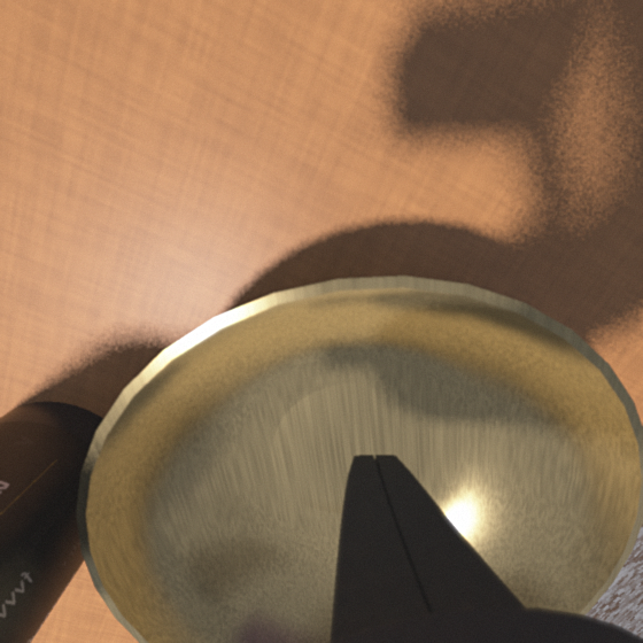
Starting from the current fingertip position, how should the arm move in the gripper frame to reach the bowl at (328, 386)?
Left 0.013 m; up 0.004 m; forward 0.041 m
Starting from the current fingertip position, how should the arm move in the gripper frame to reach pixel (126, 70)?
Left 0.082 m; up 0.124 m; forward 0.048 m
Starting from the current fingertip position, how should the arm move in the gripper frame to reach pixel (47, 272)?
Left 0.127 m; up 0.055 m; forward 0.046 m
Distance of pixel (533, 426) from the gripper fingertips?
0.075 m
